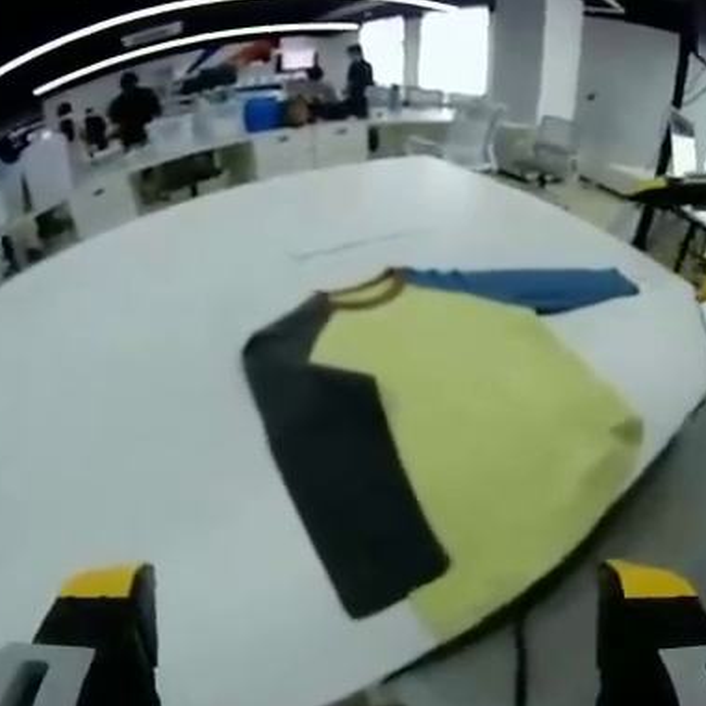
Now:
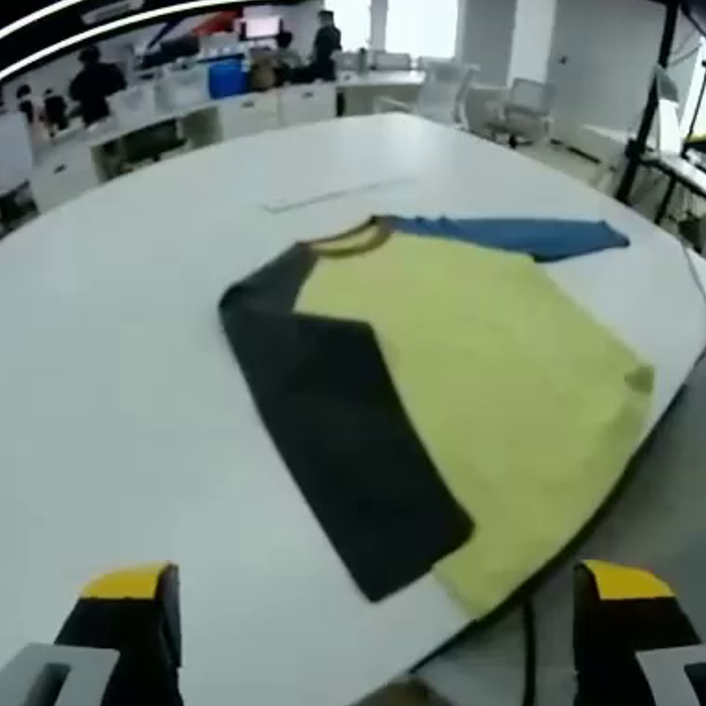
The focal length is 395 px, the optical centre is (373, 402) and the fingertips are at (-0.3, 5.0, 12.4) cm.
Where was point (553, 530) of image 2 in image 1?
[524, 569]
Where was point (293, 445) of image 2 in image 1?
[298, 482]
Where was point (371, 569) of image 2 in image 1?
[356, 591]
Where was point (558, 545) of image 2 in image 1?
[528, 582]
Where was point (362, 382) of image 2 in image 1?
[362, 429]
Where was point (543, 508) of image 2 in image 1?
[517, 548]
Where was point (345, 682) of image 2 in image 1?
[320, 686]
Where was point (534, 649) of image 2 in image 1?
[525, 666]
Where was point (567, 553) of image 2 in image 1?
[538, 589]
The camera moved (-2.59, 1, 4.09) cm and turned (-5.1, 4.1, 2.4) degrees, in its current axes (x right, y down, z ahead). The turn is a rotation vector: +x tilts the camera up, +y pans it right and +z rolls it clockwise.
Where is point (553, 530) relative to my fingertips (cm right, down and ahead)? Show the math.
Same point in image 1: (524, 569)
Lens distortion: significant, but it mostly cancels in the depth
Without the rotation = (524, 569) rotated by (5.1, -4.1, -2.4) degrees = (494, 520)
Shift in x = 494 − 553 = -59 px
Pixels from centre = 494 − 373 = 121 px
Depth = (focal length × move right − pixels from centre × move ahead) ÷ shift = (395 × (-2.59) − 121 × 4.09) ÷ (-59) = (-1023.05 − 494.89) ÷ (-59) = -1517.94 ÷ (-59) = 25.7 cm
Right of the camera ≈ 13.1 cm
Down from the camera ≈ 9.5 cm
Offset = (right, down, depth) − fingertips = (13.1, 9.5, 25.7) − (-0.3, 5.0, 12.4) = (13.4, 4.5, 13.3) cm
Is that point where the fingertips would close? no
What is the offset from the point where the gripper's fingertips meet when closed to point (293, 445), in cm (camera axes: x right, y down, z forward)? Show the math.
Same point in image 1: (298, 482)
Lens distortion: small
Without the rotation = (298, 482) rotated by (5.1, -4.1, -2.4) degrees = (272, 451)
Shift in x = 272 − 293 = -21 px
Pixels from centre = 272 − 373 = -101 px
Depth = (focal length × move right − pixels from centre × move ahead) ÷ shift = (395 × (-2.59) − (-101) × 4.09) ÷ (-21) = (-1023.05 − (-413.09)) ÷ (-21) = -609.96 ÷ (-21) = 29.0 cm
Right of the camera ≈ -6.0 cm
Down from the camera ≈ 3.2 cm
Offset = (right, down, depth) − fingertips = (-6.0, 3.2, 29.0) − (-0.3, 5.0, 12.4) = (-5.7, -1.8, 16.6) cm
Is that point where the fingertips would close? no
